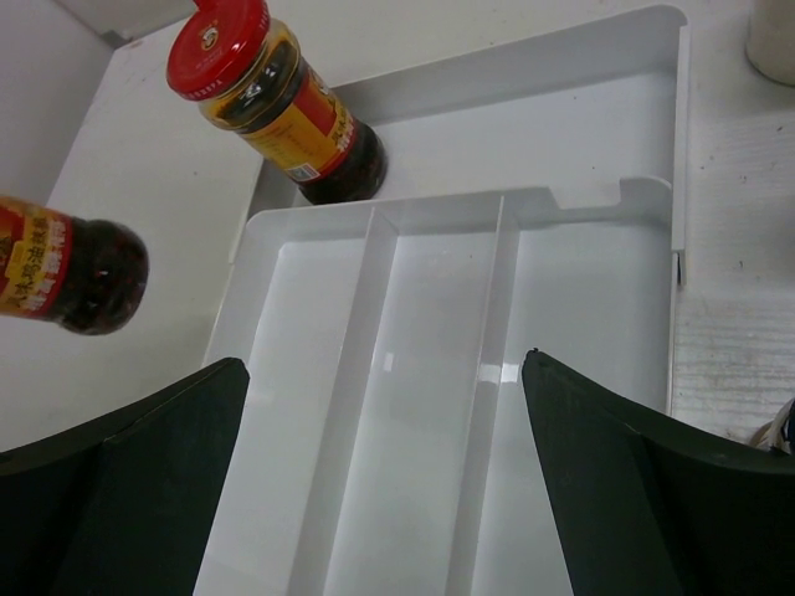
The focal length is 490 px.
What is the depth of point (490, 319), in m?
0.247
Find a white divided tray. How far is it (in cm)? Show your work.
Pixel: (385, 319)
Endpoints: (227, 291), (673, 311)
Apparent size = sqrt((673 - 227)^2 + (311 - 291)^2) = 446 px
True size: about 26.5 cm
Distance from the camera = focal length * true size / apparent size = 490 * 26.5 / 446 = 29.1 cm
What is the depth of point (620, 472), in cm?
8.3
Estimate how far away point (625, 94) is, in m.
0.274
